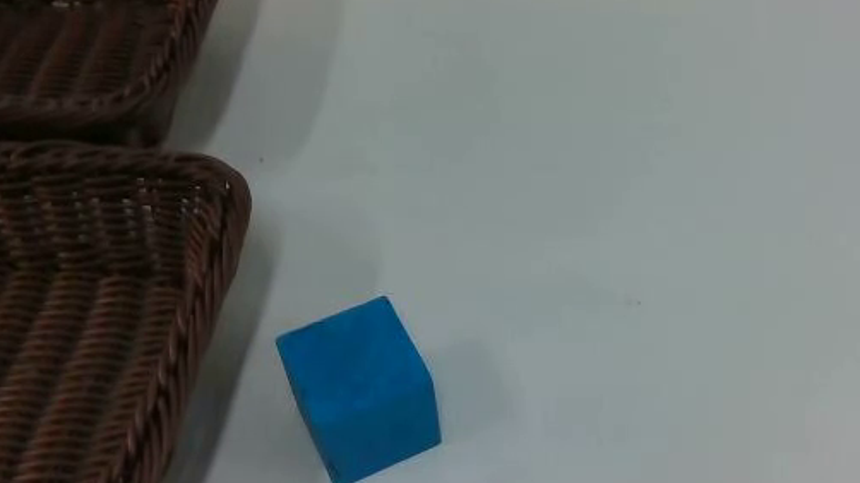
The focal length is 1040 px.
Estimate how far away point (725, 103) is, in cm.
58.7
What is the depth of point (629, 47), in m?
0.62
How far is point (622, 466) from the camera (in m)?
0.44
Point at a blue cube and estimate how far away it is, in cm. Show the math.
Pixel: (357, 389)
Opposite edges: (331, 316), (396, 463)
Span in the image = √((396 − 331)² + (463 − 316)²) = 161 px
Physical span ≈ 6.8 cm
Distance from the camera = focal length × physical span ÷ span in the image = 1040 × 6.8 ÷ 161 = 43.9 cm
